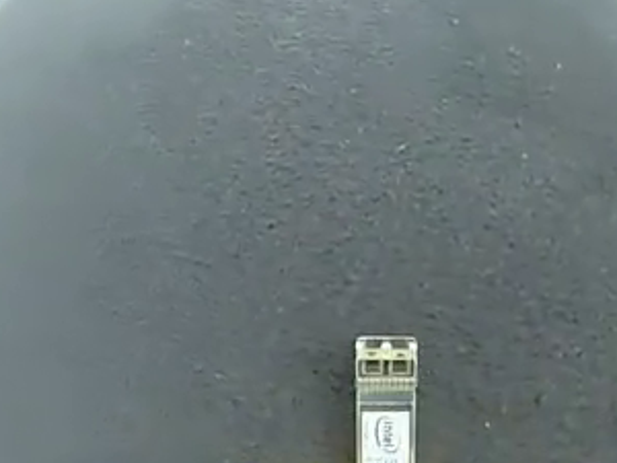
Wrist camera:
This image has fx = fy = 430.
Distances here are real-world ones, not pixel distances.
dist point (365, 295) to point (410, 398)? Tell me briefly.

Around 1 in, point to point.

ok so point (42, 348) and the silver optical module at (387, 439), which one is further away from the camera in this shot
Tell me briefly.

Farther: point (42, 348)

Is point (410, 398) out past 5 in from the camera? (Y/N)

N

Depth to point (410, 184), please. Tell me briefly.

Somewhere near 4 in.

